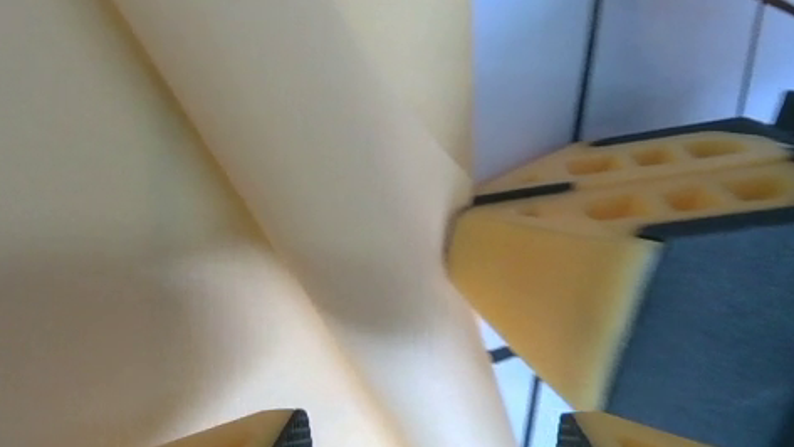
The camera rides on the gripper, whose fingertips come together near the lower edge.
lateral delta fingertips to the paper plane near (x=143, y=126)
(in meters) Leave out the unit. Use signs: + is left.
0.038
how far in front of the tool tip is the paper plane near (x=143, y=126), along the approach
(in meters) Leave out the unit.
0.012
